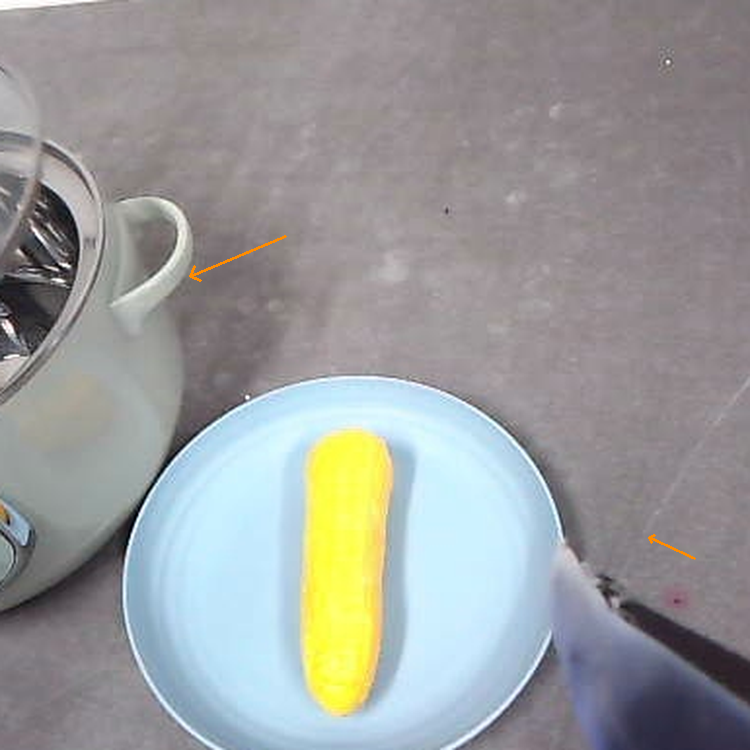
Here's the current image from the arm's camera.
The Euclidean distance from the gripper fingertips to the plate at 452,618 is 27.5 centimetres.
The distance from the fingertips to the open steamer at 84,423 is 26.9 centimetres.
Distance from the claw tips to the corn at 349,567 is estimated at 25.1 centimetres.
